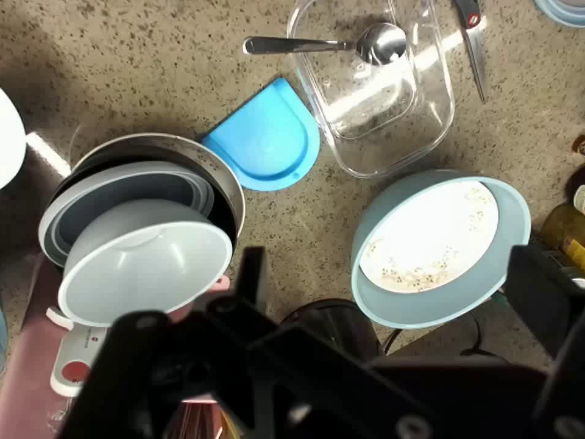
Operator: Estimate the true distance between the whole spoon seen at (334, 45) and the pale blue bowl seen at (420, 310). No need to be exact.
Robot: roughly 36cm
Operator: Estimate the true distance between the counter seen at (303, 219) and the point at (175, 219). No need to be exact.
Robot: roughly 21cm
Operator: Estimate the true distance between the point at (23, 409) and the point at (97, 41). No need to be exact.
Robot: roughly 31cm
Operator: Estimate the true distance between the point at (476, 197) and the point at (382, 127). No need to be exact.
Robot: roughly 15cm
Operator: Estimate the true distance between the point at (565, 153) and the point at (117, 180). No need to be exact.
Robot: roughly 55cm
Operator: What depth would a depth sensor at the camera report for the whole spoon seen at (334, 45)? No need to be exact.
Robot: roughly 40cm
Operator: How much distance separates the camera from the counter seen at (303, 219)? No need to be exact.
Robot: roughly 55cm
